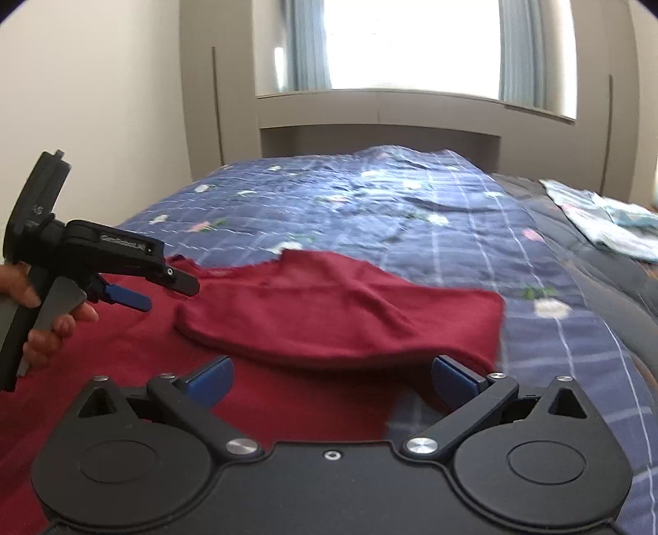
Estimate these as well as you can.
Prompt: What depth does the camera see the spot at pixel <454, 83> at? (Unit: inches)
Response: Maybe 65.7 in.

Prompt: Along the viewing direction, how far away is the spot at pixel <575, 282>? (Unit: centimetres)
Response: The spot at pixel <575, 282> sits about 31.3 cm away.

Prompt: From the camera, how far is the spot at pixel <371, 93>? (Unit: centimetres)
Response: Its depth is about 137.3 cm.

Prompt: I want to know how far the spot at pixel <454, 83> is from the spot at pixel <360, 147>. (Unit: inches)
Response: Around 34.2 in, point to point.

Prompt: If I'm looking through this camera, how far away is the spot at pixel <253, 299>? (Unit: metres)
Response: It's roughly 0.306 m from the lens.

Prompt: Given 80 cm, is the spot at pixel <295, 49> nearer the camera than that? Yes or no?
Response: no

